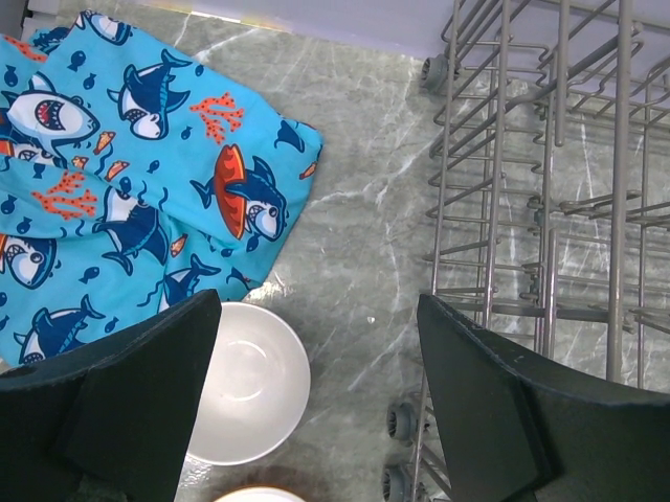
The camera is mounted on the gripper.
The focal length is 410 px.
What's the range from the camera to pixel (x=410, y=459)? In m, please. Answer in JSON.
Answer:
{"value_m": 0.373}
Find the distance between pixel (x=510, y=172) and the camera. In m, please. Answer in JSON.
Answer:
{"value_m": 0.423}
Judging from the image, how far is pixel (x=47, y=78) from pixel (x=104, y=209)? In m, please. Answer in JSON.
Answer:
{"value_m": 0.103}
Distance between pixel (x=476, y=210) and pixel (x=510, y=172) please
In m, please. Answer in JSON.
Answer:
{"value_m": 0.057}
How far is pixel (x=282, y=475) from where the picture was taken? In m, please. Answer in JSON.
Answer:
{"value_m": 0.356}
